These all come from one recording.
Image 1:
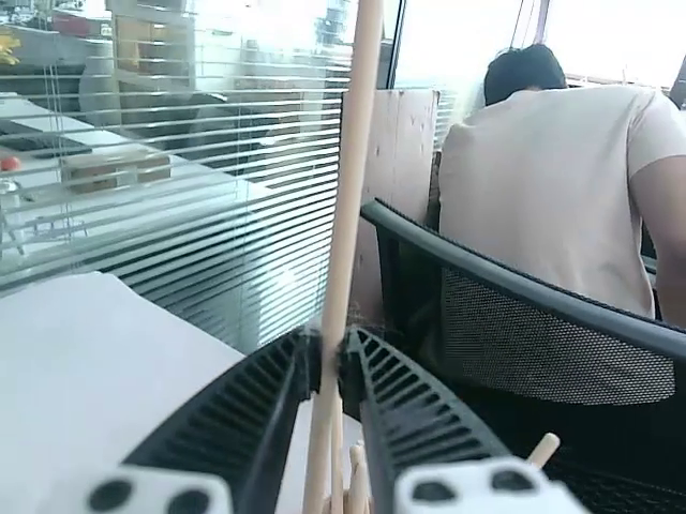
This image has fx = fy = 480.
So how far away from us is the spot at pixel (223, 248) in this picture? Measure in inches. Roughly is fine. It's 40 in away.
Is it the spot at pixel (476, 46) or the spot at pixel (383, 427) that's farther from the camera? The spot at pixel (476, 46) is further away.
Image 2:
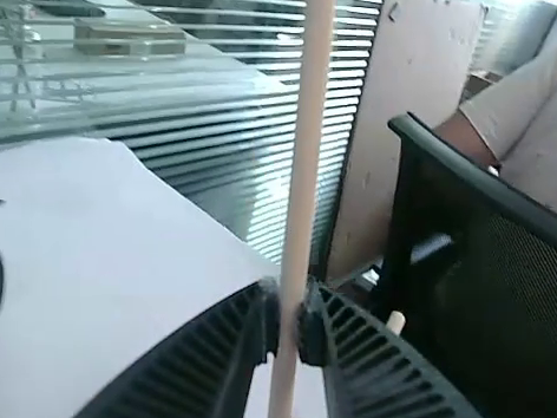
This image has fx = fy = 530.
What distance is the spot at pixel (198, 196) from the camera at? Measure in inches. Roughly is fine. That's 41 in.
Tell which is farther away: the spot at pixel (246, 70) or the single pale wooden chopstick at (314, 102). The spot at pixel (246, 70) lies farther out.
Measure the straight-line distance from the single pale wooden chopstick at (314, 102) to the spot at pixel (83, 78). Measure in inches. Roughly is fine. Roughly 30 in in a straight line.
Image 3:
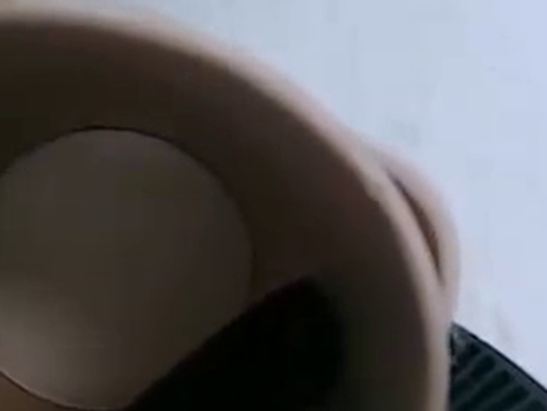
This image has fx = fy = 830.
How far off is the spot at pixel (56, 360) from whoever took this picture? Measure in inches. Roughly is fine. About 8 in.
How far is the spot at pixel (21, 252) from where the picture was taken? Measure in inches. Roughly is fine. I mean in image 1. It's roughly 27 in from the lens.
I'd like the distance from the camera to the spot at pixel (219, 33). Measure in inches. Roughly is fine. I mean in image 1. Close to 34 in.
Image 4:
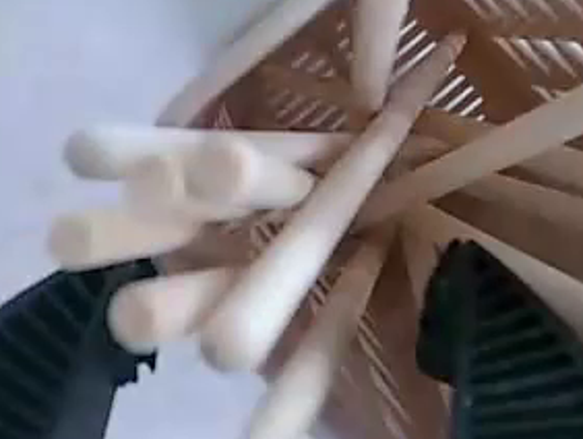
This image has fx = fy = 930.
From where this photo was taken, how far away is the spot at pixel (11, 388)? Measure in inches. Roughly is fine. About 4 in.
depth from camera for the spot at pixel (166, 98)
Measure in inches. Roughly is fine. Depth: 10 in.
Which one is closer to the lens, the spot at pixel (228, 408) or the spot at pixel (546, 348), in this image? The spot at pixel (546, 348) is nearer the lens.
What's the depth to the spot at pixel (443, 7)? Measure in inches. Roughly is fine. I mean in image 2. Close to 43 in.
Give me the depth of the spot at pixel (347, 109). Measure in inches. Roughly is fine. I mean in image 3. The depth is 9 in.
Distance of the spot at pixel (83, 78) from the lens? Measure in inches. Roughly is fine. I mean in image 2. About 31 in.
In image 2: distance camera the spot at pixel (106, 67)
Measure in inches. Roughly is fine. 32 in or so.
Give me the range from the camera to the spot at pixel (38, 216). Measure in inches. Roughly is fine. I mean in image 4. Estimated at 10 in.
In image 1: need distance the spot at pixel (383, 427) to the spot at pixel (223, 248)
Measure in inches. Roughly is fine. approx 38 in
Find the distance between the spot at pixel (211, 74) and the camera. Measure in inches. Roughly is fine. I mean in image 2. It's about 37 in away.
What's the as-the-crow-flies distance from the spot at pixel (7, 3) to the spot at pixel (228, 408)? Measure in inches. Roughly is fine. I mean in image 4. Roughly 5 in.
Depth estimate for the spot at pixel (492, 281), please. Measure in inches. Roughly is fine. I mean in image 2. 24 in.
